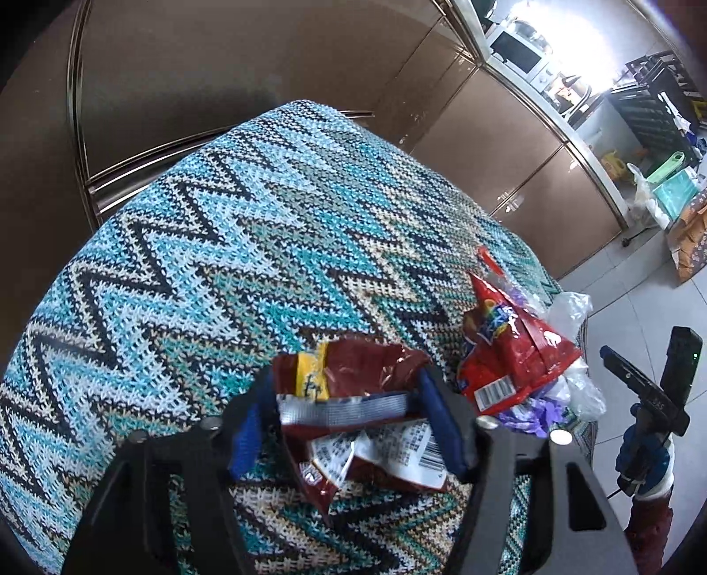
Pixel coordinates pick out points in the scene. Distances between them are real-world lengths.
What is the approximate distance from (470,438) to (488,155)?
1.150 m

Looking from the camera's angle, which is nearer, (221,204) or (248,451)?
(248,451)

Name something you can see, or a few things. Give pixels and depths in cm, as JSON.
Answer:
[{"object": "red snack bag", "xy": [513, 350], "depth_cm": 13.6}, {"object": "crinkled maroon foil wrapper", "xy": [354, 398], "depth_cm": 9.2}, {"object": "knitted zigzag cloth", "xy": [230, 248], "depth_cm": 13.9}, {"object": "dark red snack wrapper", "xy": [354, 425], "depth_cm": 9.1}]

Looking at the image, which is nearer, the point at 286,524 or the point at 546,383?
the point at 286,524

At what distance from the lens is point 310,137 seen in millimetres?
233

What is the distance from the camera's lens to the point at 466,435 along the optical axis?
2.66 inches

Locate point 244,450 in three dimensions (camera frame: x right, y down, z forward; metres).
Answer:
(-0.032, 0.047, 0.069)

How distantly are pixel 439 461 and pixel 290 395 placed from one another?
0.087m

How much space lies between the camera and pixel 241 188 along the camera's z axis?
16.3 cm

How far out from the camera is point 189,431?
0.214 ft

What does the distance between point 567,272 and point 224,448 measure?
4.470 feet

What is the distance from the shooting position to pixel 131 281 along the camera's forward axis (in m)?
0.102

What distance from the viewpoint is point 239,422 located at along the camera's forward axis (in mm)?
73

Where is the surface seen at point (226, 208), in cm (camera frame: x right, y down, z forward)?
(-7.7, -5.5, 15.0)

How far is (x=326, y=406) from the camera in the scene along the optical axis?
0.289 ft

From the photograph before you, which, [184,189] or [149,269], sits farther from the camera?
[184,189]

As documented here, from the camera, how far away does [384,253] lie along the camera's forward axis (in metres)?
0.197

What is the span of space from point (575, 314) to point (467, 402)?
0.396 feet
